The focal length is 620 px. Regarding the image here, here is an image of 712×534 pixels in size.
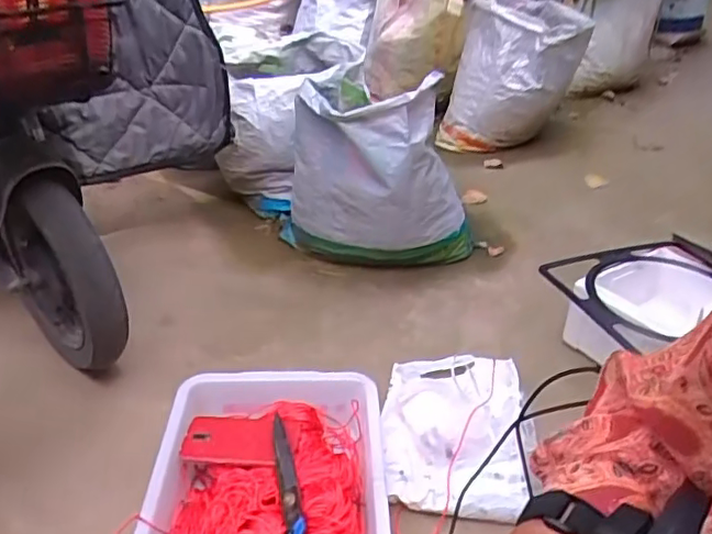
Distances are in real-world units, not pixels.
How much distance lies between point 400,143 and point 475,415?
55.4 cm

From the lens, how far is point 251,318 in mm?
1261

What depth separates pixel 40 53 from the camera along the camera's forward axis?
0.80m

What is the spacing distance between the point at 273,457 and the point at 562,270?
24.44 inches

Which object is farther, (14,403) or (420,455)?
(14,403)

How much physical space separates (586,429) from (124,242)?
134.9 cm

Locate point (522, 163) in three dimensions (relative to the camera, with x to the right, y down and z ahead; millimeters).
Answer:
(513, -320, 1908)

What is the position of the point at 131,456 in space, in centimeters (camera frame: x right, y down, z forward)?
(-36.5, 30.8, 100.6)

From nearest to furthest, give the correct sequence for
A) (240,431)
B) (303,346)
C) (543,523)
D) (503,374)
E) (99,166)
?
(543,523) < (240,431) < (503,374) < (303,346) < (99,166)

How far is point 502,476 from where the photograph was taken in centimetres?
86.7

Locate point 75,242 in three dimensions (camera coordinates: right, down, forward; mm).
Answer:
(-423, -37, 934)

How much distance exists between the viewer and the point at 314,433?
2.991ft

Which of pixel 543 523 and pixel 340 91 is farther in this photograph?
pixel 340 91

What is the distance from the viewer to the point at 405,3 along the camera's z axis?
212.6 cm

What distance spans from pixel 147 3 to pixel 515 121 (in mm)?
1123

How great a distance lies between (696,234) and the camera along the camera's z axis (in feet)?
5.79

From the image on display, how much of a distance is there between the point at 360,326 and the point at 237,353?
0.25 metres

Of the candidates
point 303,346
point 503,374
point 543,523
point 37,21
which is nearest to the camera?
point 543,523

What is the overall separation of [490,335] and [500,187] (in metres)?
0.64

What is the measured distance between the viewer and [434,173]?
1.32m

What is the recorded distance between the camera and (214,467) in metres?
0.89

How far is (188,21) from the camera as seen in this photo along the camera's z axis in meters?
1.39
